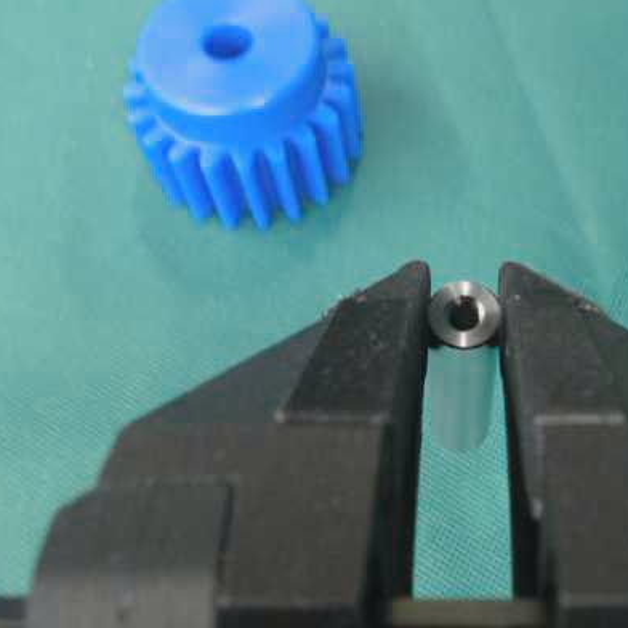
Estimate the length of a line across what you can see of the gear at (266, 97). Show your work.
Physical size ≈ 6.3 cm
Endpoints: (129, 124), (354, 80)
Size in the image = √((354 - 129)² + (124 - 80)²) = 229 px
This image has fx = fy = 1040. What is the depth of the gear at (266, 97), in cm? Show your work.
Depth = focal length · physical size / size in the image = 1040 · 6.3 / 229 = 28.6 cm
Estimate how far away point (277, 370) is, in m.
0.11
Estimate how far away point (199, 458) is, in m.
0.09
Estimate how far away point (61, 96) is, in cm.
33.0
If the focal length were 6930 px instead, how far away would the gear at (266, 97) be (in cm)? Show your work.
Depth = focal length · physical size / size in the image = 6930 · 6.3 / 229 = 190.7 cm
